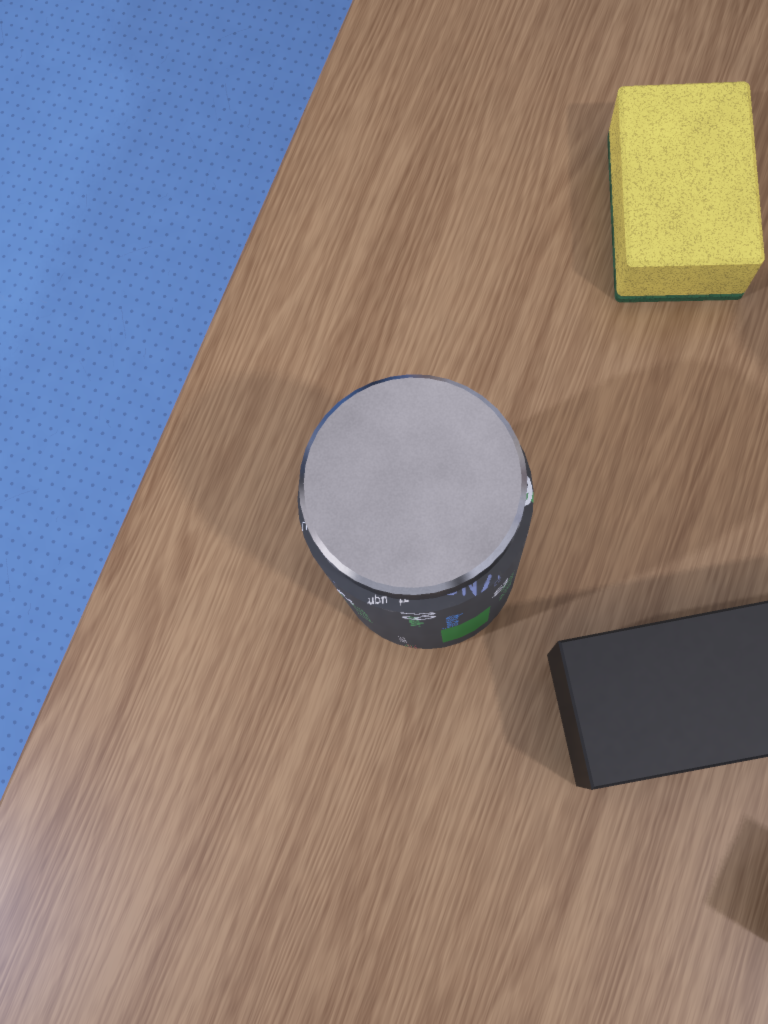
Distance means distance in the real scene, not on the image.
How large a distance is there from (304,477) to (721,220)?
0.248m

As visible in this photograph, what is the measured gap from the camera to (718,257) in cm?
45.3

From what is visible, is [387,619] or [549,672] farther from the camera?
[549,672]

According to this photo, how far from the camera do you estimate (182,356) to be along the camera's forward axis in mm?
1447

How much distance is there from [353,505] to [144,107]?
1.413 meters

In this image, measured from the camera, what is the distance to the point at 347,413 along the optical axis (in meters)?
0.340

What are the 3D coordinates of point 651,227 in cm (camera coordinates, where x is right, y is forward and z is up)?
(12.2, 45.9, 12.9)

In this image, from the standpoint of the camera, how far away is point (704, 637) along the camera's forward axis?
1.302 feet

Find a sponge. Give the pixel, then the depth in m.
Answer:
(684, 192), 0.462 m

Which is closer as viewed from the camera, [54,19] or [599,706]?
[599,706]

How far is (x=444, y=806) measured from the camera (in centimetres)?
44.4

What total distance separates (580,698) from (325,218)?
0.276m

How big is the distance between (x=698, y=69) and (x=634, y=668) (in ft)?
1.058

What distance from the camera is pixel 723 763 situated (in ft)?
1.265

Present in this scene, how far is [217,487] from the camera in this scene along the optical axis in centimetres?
48.7

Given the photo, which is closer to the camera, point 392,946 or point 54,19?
point 392,946

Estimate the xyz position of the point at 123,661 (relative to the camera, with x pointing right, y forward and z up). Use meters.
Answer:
(-0.122, 0.470, -0.070)

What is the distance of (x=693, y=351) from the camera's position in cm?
48.5
